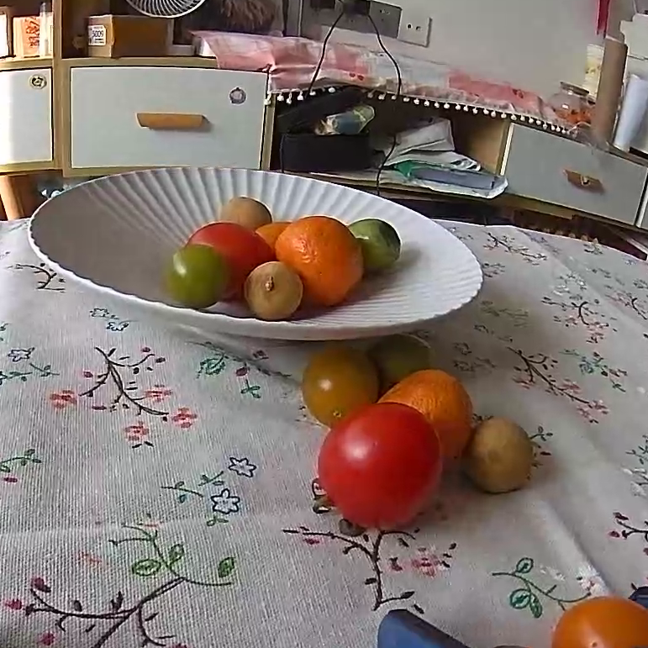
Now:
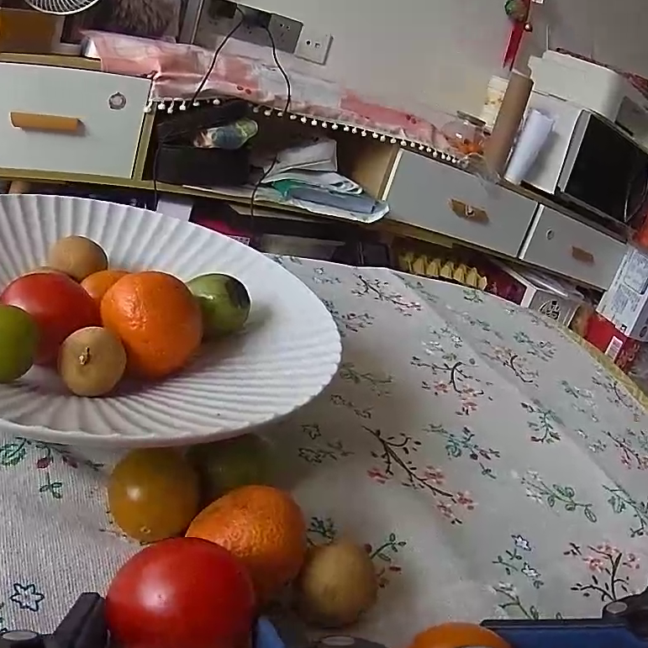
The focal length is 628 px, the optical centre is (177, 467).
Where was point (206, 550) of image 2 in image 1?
[399, 410]
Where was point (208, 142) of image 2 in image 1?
[329, 129]
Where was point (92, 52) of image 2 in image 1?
[207, 51]
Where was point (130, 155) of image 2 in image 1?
[256, 147]
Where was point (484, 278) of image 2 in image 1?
[605, 243]
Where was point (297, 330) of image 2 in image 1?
[444, 265]
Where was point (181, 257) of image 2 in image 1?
[333, 214]
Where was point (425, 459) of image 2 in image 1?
[562, 374]
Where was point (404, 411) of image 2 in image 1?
[540, 337]
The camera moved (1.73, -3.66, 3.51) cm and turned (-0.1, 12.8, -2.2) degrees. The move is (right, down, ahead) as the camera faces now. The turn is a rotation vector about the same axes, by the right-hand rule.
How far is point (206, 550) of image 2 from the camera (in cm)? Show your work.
Match in image 1: (399, 410)
Lens distortion: too large to triangulate
Estimated depth ~ 14.9 cm
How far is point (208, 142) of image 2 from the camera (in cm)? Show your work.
Match in image 1: (329, 129)
Lens distortion: too large to triangulate
Estimated depth ~ 103.5 cm
